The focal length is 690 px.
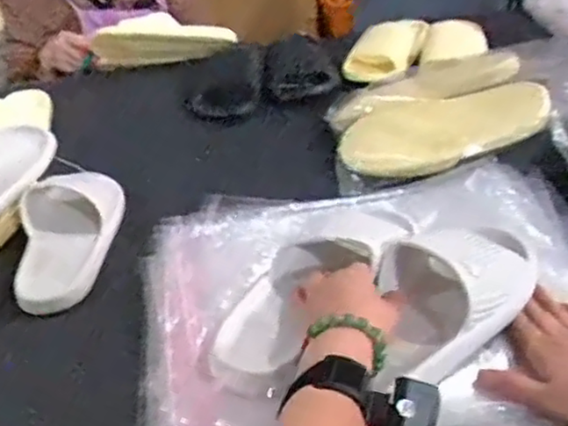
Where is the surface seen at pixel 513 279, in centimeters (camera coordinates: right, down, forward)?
(20.2, 5.9, 61.6)

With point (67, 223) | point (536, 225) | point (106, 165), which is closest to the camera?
point (536, 225)

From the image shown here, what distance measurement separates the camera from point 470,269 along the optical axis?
0.593 m

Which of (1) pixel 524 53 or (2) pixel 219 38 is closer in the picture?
(1) pixel 524 53

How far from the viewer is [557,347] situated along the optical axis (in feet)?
1.937

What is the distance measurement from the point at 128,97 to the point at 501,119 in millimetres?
792

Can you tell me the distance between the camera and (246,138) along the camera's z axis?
1192 millimetres

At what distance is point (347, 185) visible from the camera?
845 mm

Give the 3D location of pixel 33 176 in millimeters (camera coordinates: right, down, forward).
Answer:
(-305, -45, 841)

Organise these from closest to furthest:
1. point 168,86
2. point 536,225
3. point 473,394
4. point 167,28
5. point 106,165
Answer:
1. point 473,394
2. point 536,225
3. point 167,28
4. point 168,86
5. point 106,165

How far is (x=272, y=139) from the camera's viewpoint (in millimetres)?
1193

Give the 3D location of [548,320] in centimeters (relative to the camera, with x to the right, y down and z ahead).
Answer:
(23.3, 9.4, 61.7)

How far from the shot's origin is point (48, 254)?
837mm

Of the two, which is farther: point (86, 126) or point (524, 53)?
point (86, 126)

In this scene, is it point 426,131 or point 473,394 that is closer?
point 473,394

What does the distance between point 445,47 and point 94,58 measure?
2.144ft

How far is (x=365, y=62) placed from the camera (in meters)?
1.176

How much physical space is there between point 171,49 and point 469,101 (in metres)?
0.587

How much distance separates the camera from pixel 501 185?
2.470 ft

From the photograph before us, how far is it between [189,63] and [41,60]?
322 millimetres

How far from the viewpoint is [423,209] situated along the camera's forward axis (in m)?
0.763

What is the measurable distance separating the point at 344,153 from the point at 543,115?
0.243 metres

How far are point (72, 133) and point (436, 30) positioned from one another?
2.462ft
